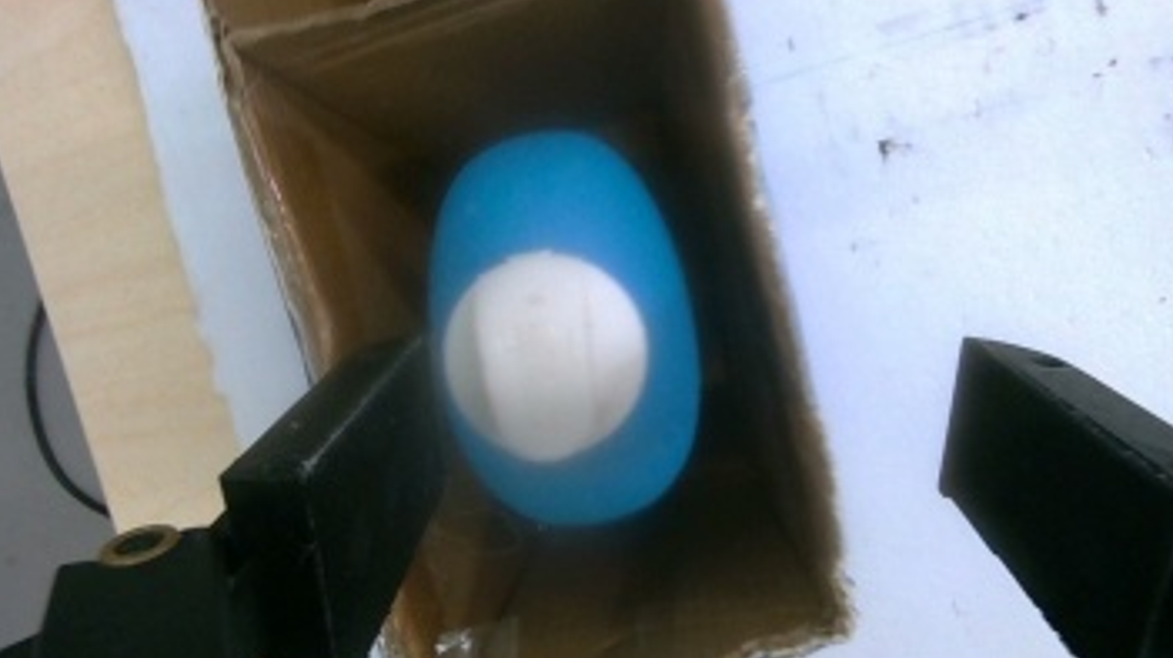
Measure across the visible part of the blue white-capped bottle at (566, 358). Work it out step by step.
Physical span ~ 8.2 cm
Opposite edges: (534, 133), (590, 523)
Span in the image = sqrt((590 - 534)**2 + (523 - 133)**2) = 394 px
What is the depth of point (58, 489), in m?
1.07
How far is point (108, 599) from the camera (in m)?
0.06
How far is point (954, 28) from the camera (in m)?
0.29
